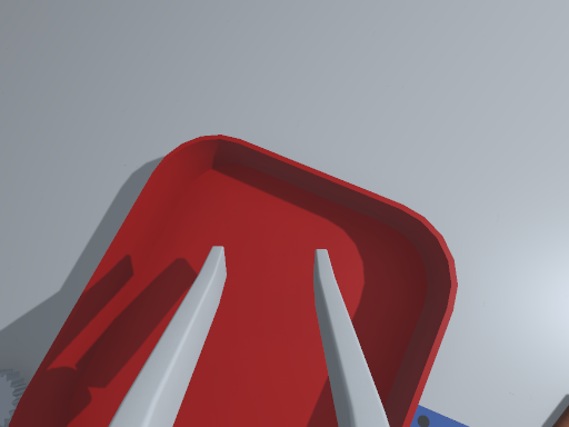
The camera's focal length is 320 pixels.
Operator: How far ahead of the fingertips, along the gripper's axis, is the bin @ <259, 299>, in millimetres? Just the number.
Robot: 70
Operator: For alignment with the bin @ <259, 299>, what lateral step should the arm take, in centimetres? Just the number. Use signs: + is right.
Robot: -1.6
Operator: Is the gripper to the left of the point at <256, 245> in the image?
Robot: nope
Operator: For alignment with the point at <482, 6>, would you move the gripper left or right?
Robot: right
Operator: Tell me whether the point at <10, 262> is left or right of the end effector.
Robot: left
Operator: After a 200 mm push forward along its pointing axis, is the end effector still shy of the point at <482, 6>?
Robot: yep
